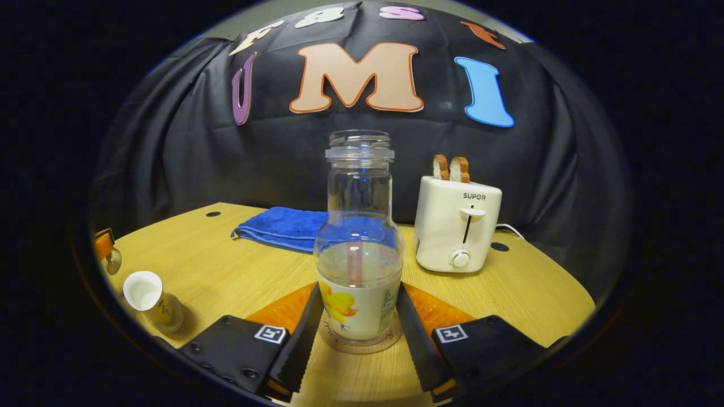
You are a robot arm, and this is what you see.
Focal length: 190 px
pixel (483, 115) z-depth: 34.3 cm
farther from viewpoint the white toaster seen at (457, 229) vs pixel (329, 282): The white toaster seen at (457, 229)
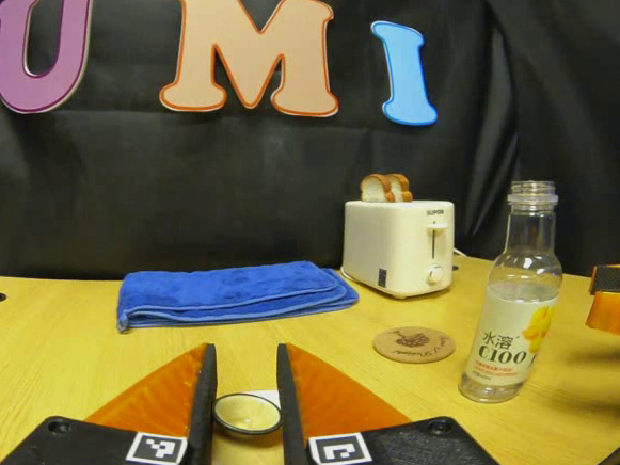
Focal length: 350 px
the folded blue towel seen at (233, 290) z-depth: 48.1 cm
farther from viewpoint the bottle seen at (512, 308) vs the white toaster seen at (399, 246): The white toaster
